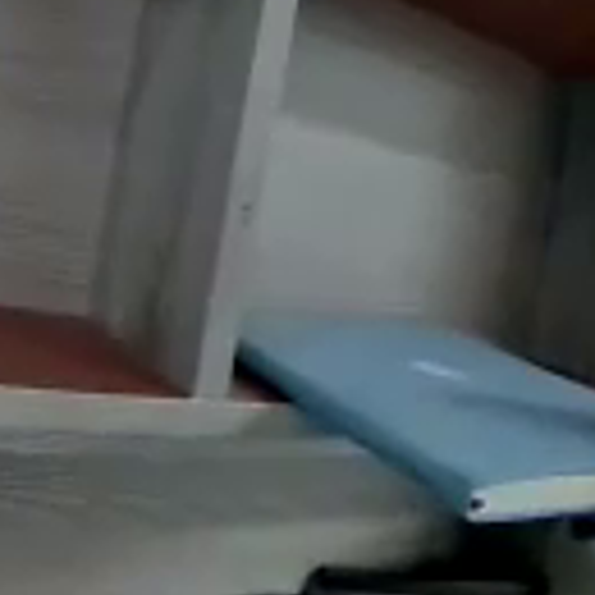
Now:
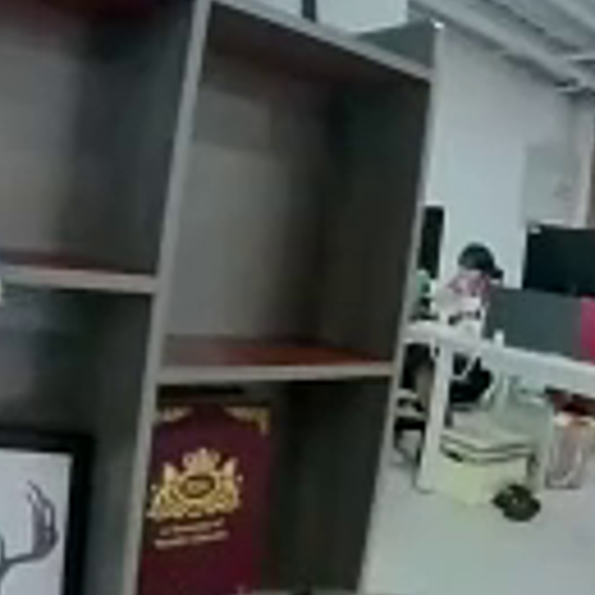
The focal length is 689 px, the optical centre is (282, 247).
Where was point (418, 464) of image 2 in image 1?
hidden
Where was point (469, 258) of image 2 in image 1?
out of view
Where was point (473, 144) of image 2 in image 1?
out of view
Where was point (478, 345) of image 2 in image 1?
out of view
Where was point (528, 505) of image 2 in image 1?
out of view
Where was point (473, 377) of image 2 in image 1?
out of view
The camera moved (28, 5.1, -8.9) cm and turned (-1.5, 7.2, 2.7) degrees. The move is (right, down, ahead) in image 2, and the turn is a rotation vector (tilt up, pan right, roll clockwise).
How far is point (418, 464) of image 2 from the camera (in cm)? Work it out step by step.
In image 1: hidden, so can't triangulate
Estimated depth: about 323.7 cm
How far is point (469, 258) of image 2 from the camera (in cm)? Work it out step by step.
In image 1: out of view, so can't triangulate
Estimated depth: about 375.8 cm
